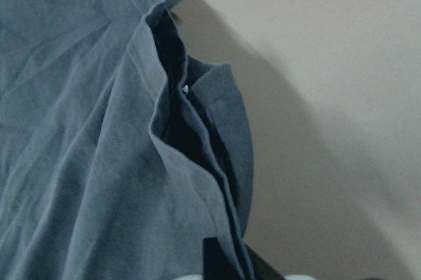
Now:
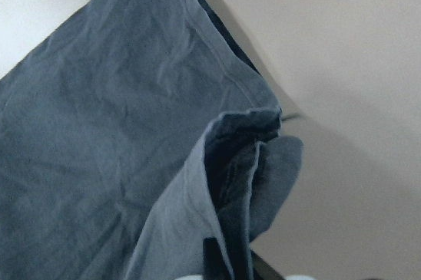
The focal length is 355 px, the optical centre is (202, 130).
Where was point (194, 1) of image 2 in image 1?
out of view
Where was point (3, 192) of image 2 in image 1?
out of view
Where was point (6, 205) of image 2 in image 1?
out of view
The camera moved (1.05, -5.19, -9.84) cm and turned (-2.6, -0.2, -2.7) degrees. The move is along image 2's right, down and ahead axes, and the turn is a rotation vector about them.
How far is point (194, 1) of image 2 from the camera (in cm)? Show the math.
Match in image 1: out of view, so can't triangulate
Depth ~ 33.4 cm
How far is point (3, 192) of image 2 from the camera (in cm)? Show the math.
Match in image 1: out of view, so can't triangulate
Depth ~ 36.9 cm
